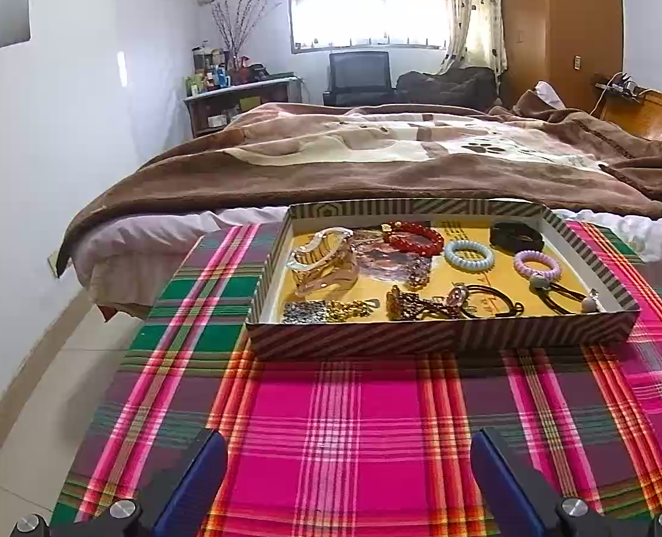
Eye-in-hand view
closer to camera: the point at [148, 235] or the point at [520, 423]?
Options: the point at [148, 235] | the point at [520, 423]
the point at [520, 423]
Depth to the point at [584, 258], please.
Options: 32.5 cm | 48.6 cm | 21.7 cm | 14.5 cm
32.5 cm
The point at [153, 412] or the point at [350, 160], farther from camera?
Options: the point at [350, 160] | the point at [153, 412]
the point at [350, 160]
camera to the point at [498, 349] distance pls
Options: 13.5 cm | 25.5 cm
25.5 cm
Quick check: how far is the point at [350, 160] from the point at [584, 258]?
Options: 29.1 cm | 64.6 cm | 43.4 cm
64.6 cm
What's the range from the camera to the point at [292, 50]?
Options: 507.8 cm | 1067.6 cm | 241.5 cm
241.5 cm
